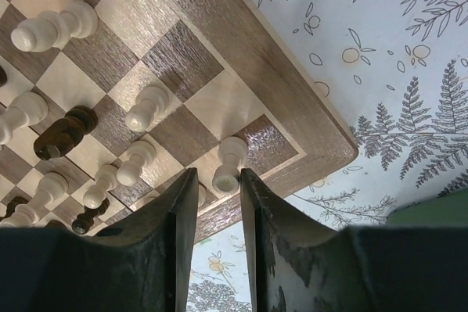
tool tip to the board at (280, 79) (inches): 2.2
